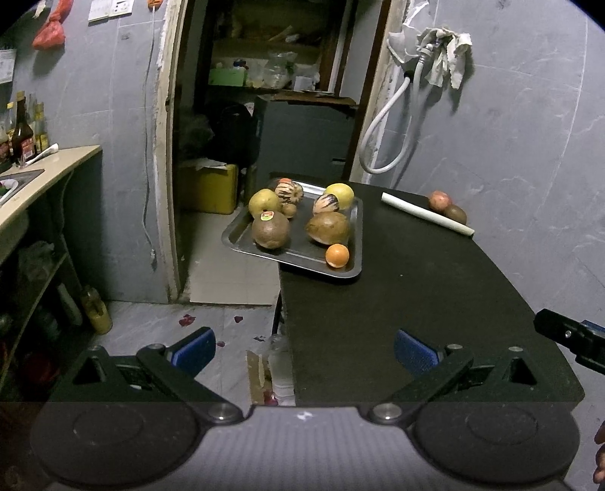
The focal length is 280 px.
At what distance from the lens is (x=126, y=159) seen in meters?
0.799

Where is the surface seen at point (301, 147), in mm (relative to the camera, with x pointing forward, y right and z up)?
(1284, -17, 558)

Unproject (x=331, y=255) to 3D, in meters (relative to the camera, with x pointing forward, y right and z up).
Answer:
(0.400, 0.036, 0.009)

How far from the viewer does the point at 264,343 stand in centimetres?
117.4

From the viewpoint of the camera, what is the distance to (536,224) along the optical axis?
42.7 centimetres

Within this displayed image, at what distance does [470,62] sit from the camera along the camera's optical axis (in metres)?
0.541

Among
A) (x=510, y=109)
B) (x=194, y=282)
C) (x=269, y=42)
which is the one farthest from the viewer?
(x=269, y=42)

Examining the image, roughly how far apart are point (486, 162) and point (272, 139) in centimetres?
96.4

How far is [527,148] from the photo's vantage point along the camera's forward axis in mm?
427

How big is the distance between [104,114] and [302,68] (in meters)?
1.595

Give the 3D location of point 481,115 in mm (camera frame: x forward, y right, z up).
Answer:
(550, 459, 381)

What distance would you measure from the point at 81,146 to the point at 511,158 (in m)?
1.314

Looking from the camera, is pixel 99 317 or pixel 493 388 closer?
pixel 493 388

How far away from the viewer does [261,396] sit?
0.713 meters

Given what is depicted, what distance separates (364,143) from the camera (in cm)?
79.9

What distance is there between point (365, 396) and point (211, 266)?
4.471 ft

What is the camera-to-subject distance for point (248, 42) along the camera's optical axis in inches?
61.21

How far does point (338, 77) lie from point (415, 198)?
1483 mm

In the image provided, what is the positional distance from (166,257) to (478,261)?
3.665 ft

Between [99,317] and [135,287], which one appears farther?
[135,287]

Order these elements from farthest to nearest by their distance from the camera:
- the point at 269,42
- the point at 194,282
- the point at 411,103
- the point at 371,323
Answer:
1. the point at 269,42
2. the point at 194,282
3. the point at 411,103
4. the point at 371,323

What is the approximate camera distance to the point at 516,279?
47.7cm

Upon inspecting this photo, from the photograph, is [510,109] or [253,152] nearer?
[510,109]
